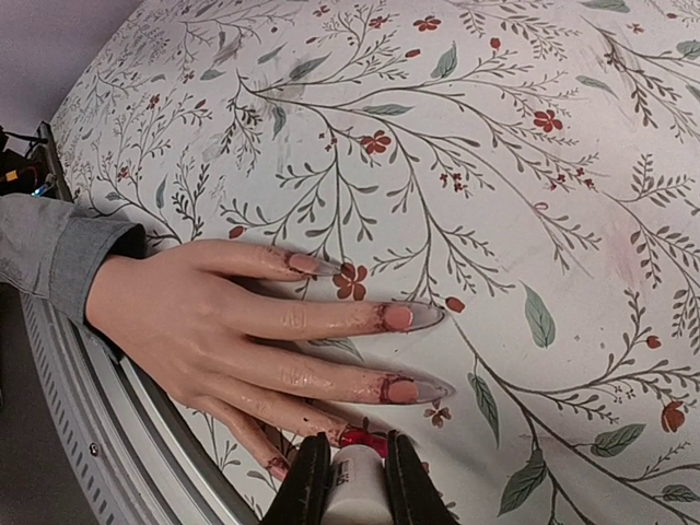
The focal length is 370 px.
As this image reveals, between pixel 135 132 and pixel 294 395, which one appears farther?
pixel 135 132

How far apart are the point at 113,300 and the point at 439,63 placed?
8.92 inches

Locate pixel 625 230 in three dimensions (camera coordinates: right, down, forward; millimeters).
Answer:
(116, -13, 128)

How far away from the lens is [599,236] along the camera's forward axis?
13.2 centimetres

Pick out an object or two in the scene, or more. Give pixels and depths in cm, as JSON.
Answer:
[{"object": "white cap", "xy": [358, 493], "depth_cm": 6.5}]

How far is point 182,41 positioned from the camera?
321 millimetres

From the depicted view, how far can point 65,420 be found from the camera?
0.737 feet

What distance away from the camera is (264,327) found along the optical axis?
15.1 centimetres

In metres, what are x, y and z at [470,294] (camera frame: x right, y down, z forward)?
(0.049, 0.014, 0.147)

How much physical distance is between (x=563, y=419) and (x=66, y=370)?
343mm

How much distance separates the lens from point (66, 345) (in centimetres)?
24.7

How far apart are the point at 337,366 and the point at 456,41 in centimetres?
18.9

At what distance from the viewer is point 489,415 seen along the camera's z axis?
13.1 centimetres

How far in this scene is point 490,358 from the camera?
0.450 feet

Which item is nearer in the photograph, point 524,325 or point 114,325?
point 524,325

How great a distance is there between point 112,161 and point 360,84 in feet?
0.826

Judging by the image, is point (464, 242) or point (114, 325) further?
point (114, 325)

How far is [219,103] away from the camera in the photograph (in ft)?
0.823
